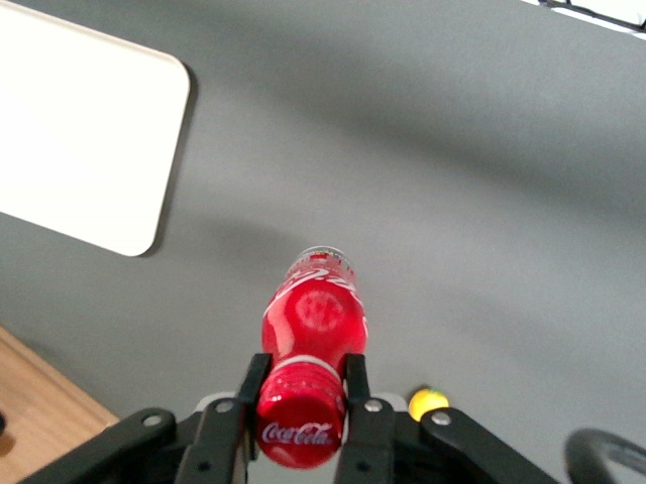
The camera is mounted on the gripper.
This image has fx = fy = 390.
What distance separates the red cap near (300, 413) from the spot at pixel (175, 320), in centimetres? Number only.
49.6
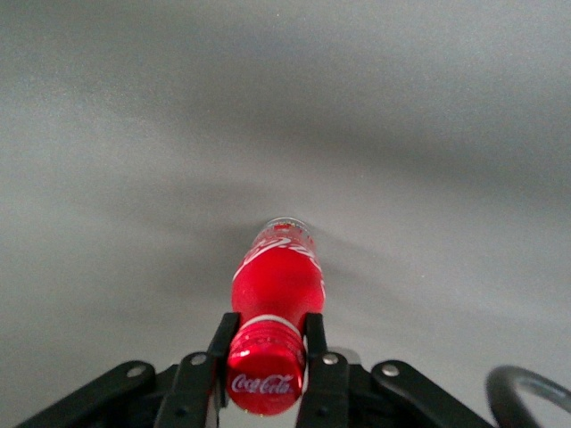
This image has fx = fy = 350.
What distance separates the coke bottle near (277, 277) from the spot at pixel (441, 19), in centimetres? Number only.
24.3
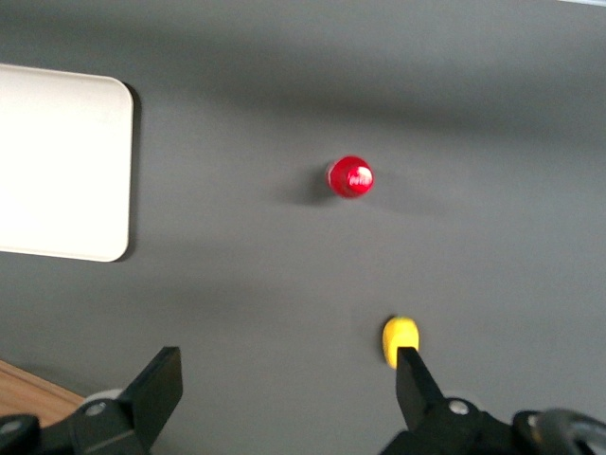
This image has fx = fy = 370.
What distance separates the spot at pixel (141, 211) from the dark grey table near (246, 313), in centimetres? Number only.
22.0
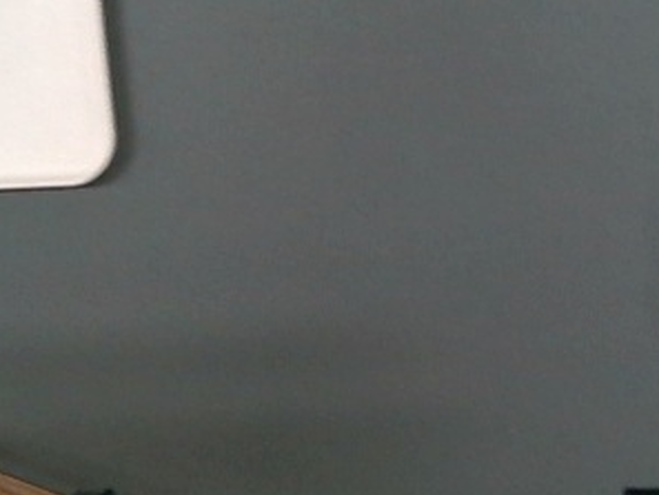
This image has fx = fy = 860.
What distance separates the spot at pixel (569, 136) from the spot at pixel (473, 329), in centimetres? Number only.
14.4
